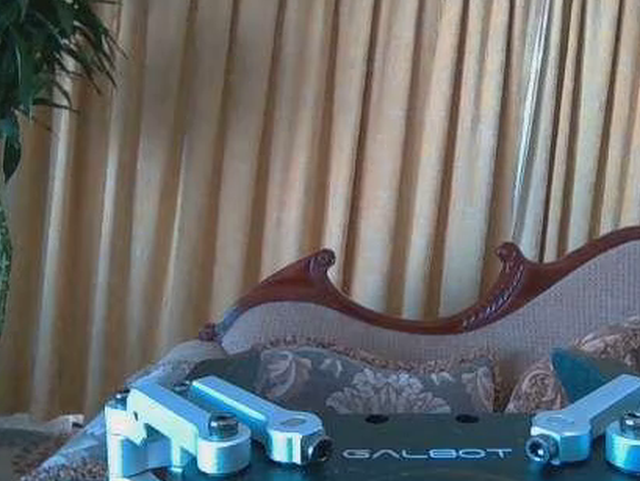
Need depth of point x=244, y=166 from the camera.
2410 mm
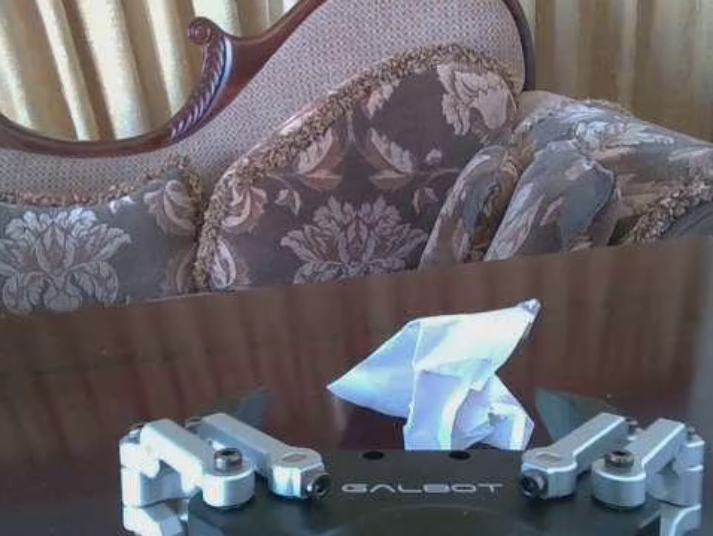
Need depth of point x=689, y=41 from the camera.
2032 mm
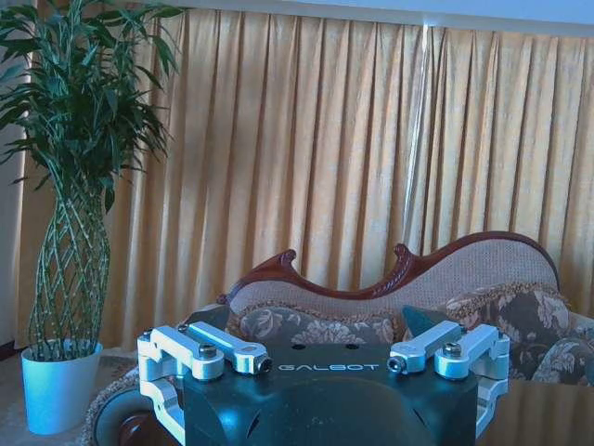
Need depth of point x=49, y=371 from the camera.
1609 mm
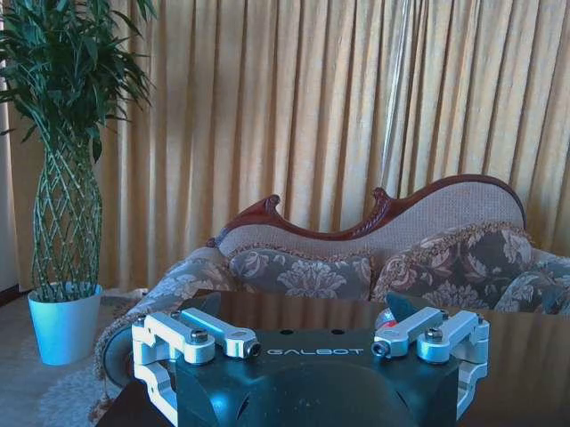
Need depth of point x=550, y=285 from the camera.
1334 mm
